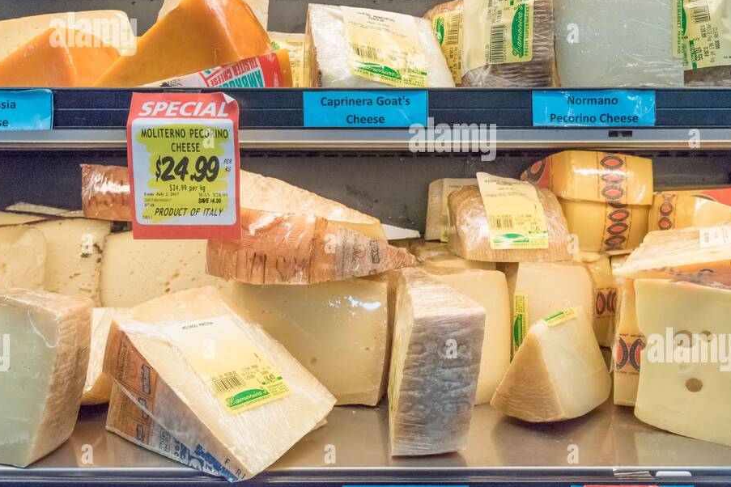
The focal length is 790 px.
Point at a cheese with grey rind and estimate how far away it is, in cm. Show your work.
Position in the image: (431, 365)
Edges: (427, 454), (435, 277)
Apparent size = sqrt((435 - 427)^2 + (454 - 277)^2) = 177 px
Physical size: about 11.5 cm
Depth = focal length * physical size / apparent size = 790 * 11.5 / 177 = 51.3 cm
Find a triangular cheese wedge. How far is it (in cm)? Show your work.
Position in the image: (213, 382)
Edges: (114, 317), (301, 437)
Apparent size = sqrt((301 - 114)^2 + (437 - 317)^2) = 222 px
Physical size: about 14.7 cm
Depth = focal length * physical size / apparent size = 790 * 14.7 / 222 = 52.3 cm
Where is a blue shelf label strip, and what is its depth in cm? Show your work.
Position in the image: (364, 108)
Edges: (303, 109), (427, 108)
Apparent size = sqrt((427 - 303)^2 + (109 - 108)^2) = 124 px
Physical size: about 7.9 cm
Depth = focal length * physical size / apparent size = 790 * 7.9 / 124 = 50.3 cm
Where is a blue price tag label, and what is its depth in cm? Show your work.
Position in the image: (593, 108)
Edges: (533, 107), (656, 109)
Apparent size = sqrt((656 - 533)^2 + (109 - 107)^2) = 123 px
Physical size: about 7.9 cm
Depth = focal length * physical size / apparent size = 790 * 7.9 / 123 = 50.7 cm
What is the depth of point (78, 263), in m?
0.65
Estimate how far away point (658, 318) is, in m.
0.55
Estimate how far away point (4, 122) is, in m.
0.50
